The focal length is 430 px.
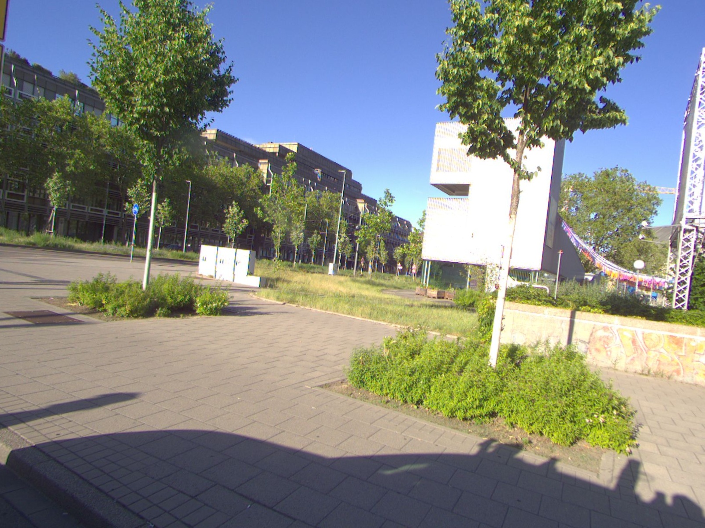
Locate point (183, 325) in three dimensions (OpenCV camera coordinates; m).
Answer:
(-2.86, 1.02, 7.62)

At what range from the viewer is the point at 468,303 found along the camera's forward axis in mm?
23235

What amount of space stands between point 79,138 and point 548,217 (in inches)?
2110

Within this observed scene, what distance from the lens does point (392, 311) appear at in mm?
11796

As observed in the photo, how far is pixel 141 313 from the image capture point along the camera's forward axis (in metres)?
7.87

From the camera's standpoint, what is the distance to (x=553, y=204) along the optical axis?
31.9m

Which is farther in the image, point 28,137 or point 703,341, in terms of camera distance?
point 28,137

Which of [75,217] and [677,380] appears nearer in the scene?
[677,380]

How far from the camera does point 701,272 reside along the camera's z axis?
13.4 meters

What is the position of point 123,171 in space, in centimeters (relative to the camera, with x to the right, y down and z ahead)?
(-3068, -1189, 6117)

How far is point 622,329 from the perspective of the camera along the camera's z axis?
298 inches

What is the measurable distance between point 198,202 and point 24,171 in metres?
21.0

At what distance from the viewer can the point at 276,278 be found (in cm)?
2183

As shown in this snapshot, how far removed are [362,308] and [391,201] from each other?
27.6 metres

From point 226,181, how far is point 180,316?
7104 cm

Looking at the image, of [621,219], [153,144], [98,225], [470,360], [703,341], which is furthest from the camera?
[98,225]

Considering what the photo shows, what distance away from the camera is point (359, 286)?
2873 cm

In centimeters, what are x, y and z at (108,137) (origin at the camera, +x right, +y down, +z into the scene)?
(-2881, -1448, 5416)

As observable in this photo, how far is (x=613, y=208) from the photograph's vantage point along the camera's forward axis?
61968mm

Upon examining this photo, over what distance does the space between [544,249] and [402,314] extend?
23087 millimetres

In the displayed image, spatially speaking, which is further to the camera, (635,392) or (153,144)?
(153,144)

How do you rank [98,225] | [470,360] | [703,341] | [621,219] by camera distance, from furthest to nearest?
[98,225] → [621,219] → [703,341] → [470,360]

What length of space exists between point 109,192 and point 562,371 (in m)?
75.8
